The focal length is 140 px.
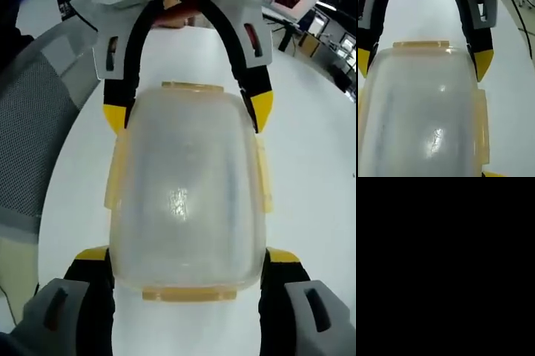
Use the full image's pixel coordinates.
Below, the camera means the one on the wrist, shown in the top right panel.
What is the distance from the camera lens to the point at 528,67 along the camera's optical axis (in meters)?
0.245

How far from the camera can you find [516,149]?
0.548 feet

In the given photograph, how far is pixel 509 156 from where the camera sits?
163mm

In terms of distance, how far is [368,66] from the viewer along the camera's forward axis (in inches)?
5.06

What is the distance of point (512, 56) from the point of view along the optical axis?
0.255 meters

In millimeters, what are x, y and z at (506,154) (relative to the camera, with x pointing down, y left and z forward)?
(84, -86, 163)

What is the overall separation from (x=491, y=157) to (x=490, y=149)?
1.1 cm

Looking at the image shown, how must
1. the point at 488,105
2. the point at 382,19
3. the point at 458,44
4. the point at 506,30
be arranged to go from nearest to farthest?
the point at 382,19, the point at 488,105, the point at 458,44, the point at 506,30

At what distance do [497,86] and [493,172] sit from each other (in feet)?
0.416

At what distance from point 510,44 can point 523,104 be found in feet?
0.442

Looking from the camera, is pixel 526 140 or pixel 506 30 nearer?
pixel 526 140

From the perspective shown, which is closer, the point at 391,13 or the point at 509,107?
the point at 509,107

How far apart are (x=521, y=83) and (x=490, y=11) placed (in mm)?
163

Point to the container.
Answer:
(416, 135)

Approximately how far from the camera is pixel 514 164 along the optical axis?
0.157 m

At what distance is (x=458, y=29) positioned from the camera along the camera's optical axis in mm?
281

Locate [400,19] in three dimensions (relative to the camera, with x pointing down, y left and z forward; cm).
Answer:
(-16.9, 10.0, 29.7)

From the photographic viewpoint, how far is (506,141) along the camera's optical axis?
0.566 feet
